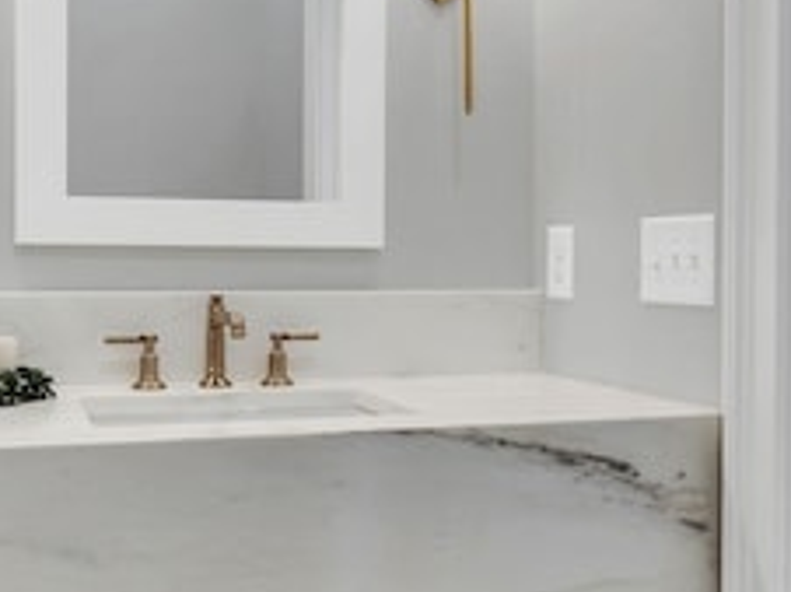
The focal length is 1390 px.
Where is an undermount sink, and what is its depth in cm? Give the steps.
Pixel: (236, 408)
Endpoints: (85, 411), (397, 404)
Span in pixels = sqrt((397 - 85)^2 + (411 - 404)^2) = 312 px
Real span ≈ 43.8 cm
Depth = focal length * real span / span in pixels = 1390 * 43.8 / 312 = 195.1 cm
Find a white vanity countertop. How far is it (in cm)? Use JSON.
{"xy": [82, 429], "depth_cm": 156.6}
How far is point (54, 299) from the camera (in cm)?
196.2
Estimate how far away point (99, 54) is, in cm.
200.4
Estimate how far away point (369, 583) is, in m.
1.562
